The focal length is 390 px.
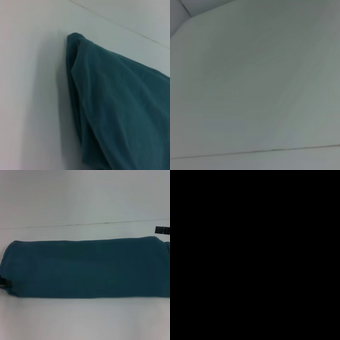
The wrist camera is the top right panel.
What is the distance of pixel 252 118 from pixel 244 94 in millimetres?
82

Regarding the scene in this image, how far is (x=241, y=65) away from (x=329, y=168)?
376 millimetres

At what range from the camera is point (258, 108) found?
2.022 ft

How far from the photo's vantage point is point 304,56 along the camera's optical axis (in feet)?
2.176

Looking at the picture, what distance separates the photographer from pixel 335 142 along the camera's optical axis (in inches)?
18.31

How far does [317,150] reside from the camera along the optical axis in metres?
0.470

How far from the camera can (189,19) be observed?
1.270 meters

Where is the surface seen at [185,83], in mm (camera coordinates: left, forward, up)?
(154, 862, 4)

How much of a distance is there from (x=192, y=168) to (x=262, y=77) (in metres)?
0.201

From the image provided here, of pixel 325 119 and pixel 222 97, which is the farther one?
pixel 222 97

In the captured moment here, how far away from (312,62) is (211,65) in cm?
29.1

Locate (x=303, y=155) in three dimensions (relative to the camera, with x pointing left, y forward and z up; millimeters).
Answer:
(-58, 477, -85)

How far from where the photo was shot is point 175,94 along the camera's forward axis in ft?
2.768

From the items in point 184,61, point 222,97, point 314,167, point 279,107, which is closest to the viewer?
point 314,167

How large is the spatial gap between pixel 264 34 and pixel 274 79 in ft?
0.662

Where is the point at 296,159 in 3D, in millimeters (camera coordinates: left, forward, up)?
(-50, 478, -91)

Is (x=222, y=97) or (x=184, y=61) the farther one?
(x=184, y=61)

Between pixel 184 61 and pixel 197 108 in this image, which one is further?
pixel 184 61

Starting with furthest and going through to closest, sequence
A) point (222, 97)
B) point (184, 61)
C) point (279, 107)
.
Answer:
point (184, 61) → point (222, 97) → point (279, 107)

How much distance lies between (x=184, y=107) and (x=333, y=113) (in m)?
0.351

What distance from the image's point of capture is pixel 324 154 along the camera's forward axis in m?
0.460

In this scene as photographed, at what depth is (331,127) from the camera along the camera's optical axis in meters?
0.489

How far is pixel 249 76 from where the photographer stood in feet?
2.352
